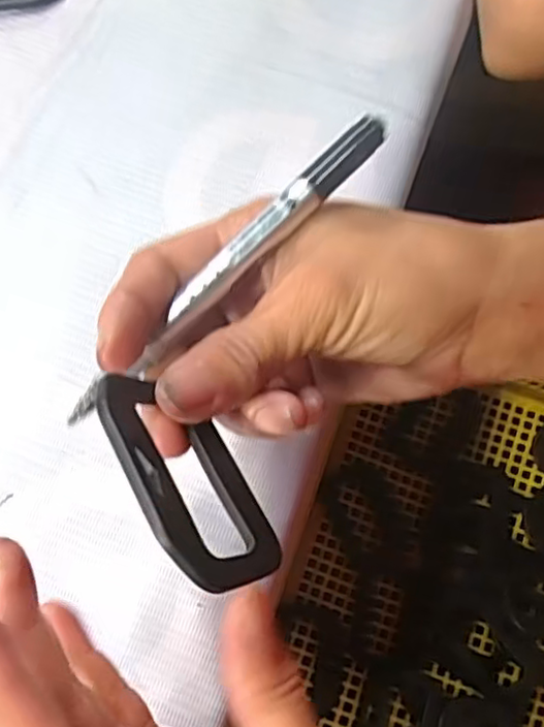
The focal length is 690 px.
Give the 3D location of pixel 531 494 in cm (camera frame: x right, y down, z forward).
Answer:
(15.8, 8.4, 44.2)

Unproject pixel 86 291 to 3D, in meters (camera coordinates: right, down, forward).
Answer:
(-0.079, -0.028, 0.284)

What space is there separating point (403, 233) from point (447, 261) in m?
0.015

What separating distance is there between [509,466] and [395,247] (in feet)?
0.941

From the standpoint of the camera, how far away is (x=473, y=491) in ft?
1.437

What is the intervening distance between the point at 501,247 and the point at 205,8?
0.688 feet

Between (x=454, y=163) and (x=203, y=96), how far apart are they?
33.0cm

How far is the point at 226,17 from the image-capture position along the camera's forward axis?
1.110ft

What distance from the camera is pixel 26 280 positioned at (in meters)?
0.288

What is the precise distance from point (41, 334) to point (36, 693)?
166 mm

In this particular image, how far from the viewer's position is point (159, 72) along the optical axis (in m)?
0.325

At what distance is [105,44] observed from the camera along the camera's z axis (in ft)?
1.073

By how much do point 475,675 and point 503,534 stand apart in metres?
0.085

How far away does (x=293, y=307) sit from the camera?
193 millimetres

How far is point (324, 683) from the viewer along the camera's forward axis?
0.391m

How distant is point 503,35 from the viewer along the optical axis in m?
0.346

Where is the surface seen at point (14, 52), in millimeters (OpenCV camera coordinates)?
(-122, -143, 324)

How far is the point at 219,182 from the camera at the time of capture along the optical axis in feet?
1.008
